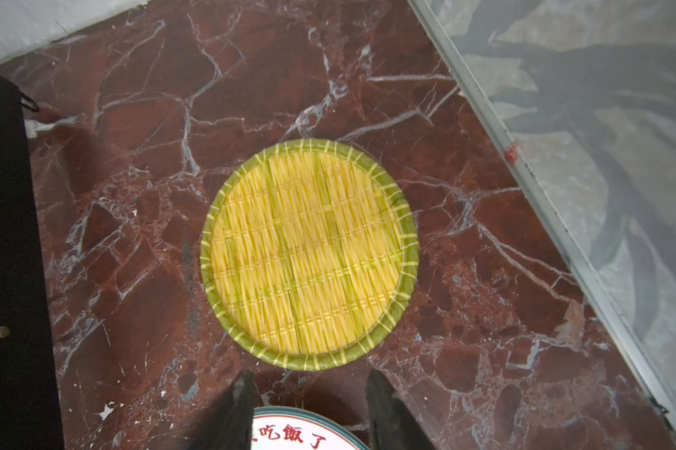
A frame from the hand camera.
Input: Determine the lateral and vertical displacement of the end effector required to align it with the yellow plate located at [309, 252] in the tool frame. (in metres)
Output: Left 0.001 m / down 0.031 m
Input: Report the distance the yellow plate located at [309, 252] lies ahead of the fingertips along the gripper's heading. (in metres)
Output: 0.138 m
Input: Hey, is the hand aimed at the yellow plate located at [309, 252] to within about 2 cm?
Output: Nope
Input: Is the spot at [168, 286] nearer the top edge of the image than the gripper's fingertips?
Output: Yep
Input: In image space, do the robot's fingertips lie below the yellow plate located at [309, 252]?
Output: Yep
